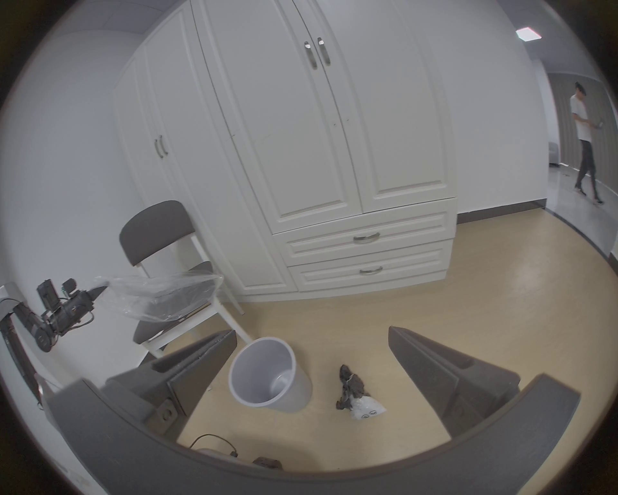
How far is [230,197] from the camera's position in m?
0.672

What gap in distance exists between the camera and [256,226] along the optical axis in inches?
28.69

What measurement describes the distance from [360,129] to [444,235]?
543mm

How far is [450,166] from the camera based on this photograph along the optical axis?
0.459 metres

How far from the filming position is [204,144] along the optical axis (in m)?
0.556

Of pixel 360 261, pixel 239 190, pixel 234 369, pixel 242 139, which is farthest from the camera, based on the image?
pixel 360 261

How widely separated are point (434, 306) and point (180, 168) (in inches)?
53.01

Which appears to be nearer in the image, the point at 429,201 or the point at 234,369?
the point at 234,369

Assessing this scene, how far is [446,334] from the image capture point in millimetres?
503

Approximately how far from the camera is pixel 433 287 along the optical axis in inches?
28.19

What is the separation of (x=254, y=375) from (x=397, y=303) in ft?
2.282

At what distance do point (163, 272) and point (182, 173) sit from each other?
0.822 metres

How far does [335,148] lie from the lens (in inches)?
20.29

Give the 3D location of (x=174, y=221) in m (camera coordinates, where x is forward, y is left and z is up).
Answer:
(0.653, 0.638, 0.127)

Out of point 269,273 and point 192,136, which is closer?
point 192,136

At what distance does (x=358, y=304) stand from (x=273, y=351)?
1.557ft

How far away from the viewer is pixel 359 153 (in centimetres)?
51.0

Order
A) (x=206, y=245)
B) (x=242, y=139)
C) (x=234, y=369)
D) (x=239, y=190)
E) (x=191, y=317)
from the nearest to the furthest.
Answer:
(x=234, y=369) → (x=191, y=317) → (x=242, y=139) → (x=239, y=190) → (x=206, y=245)

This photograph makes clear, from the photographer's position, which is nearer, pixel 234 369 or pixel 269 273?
pixel 234 369

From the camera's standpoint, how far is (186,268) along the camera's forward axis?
3.268 ft

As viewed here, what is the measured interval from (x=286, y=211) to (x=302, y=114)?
14.33 inches

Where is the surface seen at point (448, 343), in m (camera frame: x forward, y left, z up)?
(0.473, -0.540, -0.367)

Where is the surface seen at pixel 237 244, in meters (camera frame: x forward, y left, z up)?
(0.804, 0.361, 0.017)
